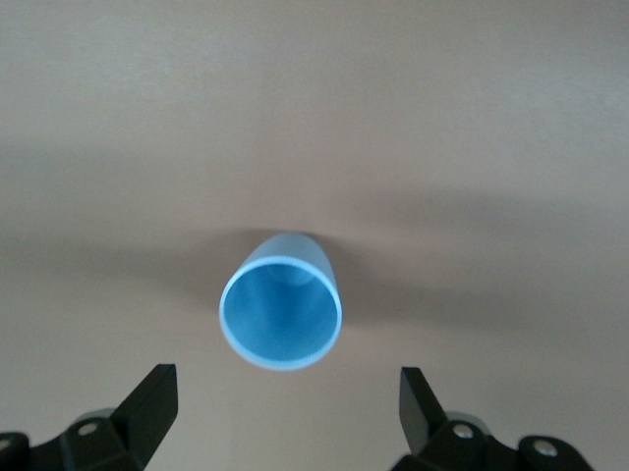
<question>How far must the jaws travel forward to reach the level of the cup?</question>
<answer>13.0 cm</answer>
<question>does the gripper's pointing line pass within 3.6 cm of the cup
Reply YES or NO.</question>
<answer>YES</answer>
